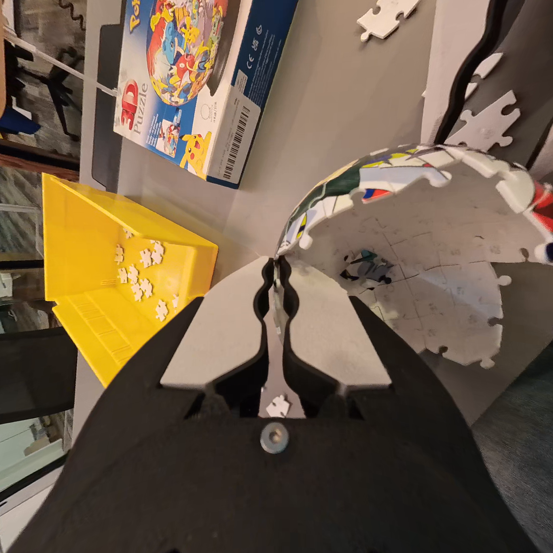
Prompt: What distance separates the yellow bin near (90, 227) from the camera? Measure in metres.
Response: 0.401 metres

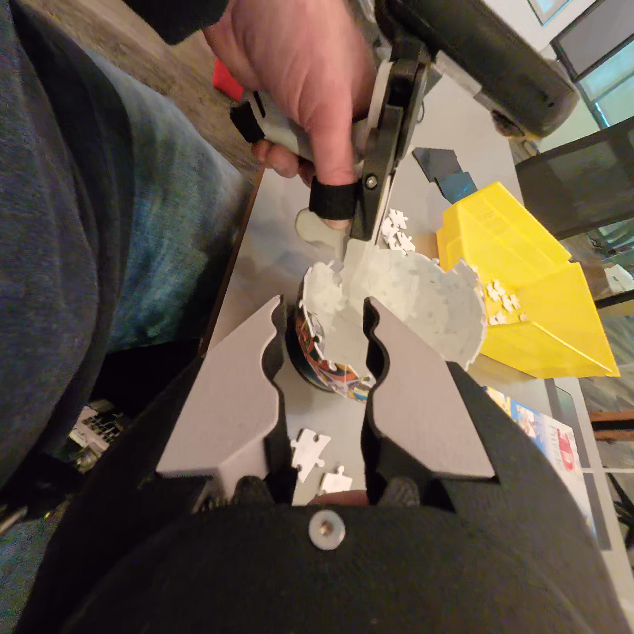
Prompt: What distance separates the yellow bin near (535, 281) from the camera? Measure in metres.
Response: 0.565 metres

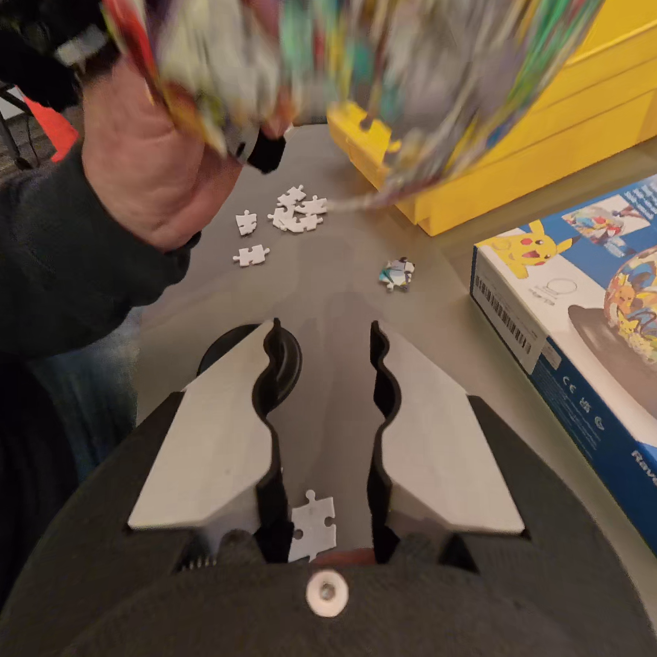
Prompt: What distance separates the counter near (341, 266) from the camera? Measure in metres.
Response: 0.326 metres

